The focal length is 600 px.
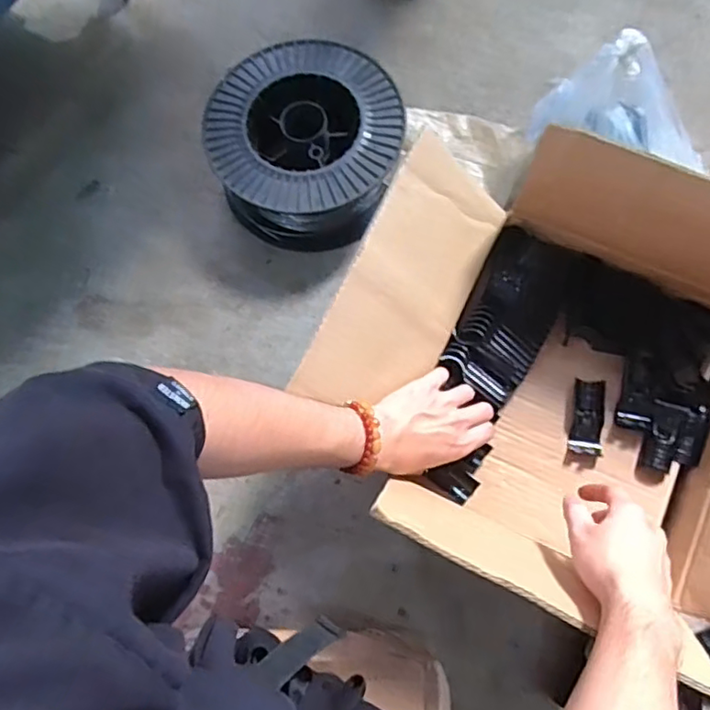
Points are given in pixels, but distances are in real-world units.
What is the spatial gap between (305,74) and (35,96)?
1.190ft

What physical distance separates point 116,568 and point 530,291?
549 millimetres

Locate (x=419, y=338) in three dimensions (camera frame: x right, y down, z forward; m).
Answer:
(0.062, -0.016, 0.572)

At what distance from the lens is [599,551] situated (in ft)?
1.394

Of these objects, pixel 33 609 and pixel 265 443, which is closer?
pixel 33 609

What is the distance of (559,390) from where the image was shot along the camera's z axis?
0.632 metres

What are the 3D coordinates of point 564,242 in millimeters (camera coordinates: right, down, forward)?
(227, -122, 648)

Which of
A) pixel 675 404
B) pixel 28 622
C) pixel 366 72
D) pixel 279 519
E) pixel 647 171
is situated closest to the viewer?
pixel 28 622

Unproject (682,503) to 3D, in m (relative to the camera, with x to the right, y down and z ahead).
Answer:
(0.321, 0.145, 0.584)

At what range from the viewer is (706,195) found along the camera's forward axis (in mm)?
526

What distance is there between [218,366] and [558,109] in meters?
0.510

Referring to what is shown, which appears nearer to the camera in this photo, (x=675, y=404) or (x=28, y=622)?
(x=28, y=622)

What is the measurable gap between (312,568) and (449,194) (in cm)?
43.0

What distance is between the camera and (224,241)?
2.635 feet

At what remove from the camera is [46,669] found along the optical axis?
0.151m

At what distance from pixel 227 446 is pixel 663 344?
492 mm

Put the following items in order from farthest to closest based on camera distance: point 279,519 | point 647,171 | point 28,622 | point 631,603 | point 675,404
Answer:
point 279,519 > point 675,404 > point 647,171 > point 631,603 > point 28,622

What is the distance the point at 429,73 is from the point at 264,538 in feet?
2.249

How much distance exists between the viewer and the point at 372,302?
0.538m

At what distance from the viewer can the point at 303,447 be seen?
0.424 meters

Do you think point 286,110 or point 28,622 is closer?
point 28,622

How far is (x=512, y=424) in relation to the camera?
2.076 feet

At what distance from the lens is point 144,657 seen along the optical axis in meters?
0.186
